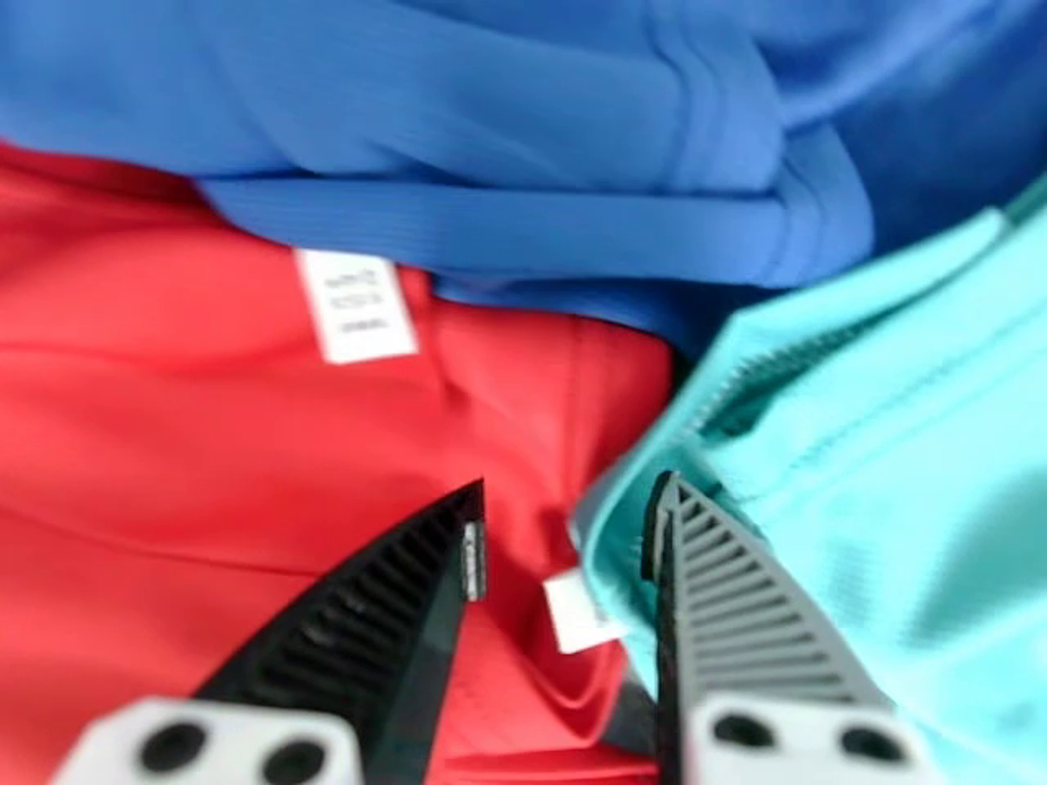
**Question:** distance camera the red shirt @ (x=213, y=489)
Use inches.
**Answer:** 4.9 in.

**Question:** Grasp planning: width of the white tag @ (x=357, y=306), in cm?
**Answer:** 1.4 cm.

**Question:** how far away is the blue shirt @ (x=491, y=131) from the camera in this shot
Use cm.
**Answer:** 9.7 cm.

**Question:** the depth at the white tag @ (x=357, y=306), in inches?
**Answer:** 4.3 in.

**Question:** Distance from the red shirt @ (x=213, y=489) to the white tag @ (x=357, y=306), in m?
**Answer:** 0.043 m.

